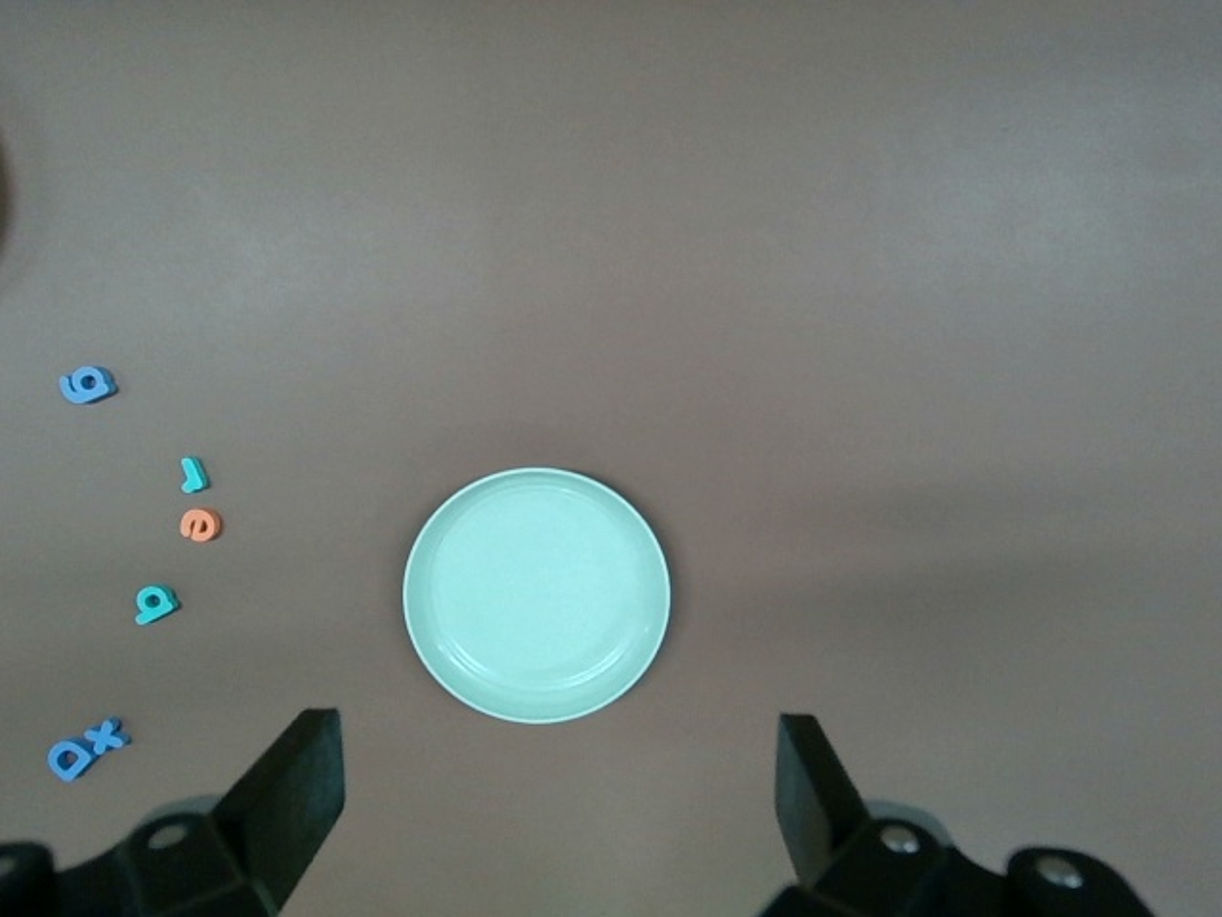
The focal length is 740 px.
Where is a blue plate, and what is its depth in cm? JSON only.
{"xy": [537, 583], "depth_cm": 56.9}
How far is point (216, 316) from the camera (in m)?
0.541
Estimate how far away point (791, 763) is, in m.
0.136
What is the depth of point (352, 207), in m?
0.530
